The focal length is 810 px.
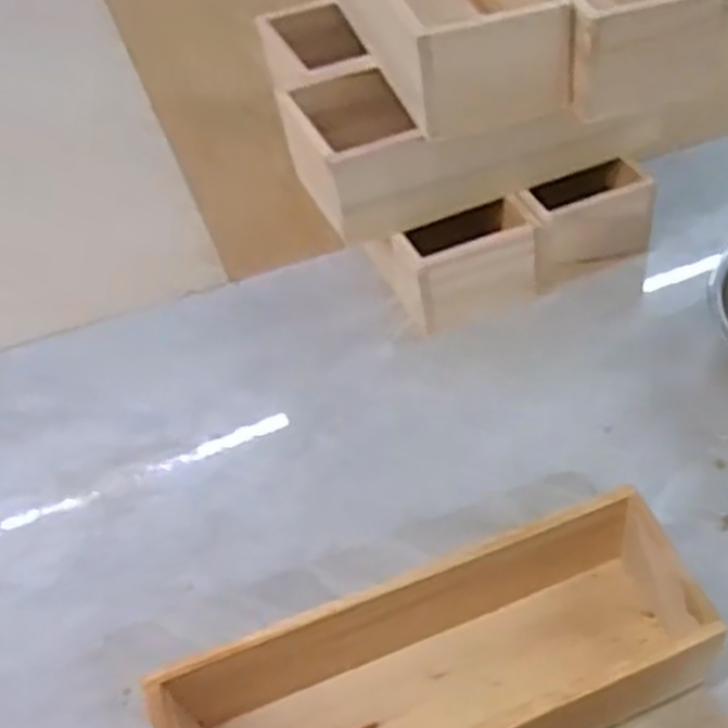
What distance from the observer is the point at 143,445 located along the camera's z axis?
0.602m

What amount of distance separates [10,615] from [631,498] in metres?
0.379

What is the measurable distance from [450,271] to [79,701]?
0.366m

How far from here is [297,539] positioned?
0.532 metres

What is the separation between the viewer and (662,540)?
39.6 cm

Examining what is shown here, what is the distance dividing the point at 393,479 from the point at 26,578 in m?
0.232

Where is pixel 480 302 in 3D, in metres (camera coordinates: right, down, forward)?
(0.091, -0.044, 0.641)

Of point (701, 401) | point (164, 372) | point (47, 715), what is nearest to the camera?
point (47, 715)

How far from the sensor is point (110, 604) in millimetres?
520

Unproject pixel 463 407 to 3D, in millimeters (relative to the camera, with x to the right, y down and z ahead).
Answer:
(72, 32, 589)

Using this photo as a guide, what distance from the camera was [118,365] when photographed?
2.155 ft

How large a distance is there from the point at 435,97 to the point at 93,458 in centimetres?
32.5

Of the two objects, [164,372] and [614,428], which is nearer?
[614,428]

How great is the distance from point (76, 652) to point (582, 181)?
49.3 centimetres

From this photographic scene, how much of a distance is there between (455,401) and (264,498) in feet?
0.485

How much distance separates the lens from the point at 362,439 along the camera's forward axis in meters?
0.579

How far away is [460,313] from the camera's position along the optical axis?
0.637 metres

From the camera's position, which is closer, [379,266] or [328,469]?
[328,469]

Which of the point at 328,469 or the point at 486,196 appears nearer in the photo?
the point at 328,469

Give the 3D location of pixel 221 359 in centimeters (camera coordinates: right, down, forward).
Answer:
(-9.5, 0.3, 63.6)

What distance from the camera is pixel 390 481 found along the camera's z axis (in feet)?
1.833

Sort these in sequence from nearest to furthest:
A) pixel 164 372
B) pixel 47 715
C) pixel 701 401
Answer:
pixel 47 715, pixel 701 401, pixel 164 372

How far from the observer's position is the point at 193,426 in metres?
0.606
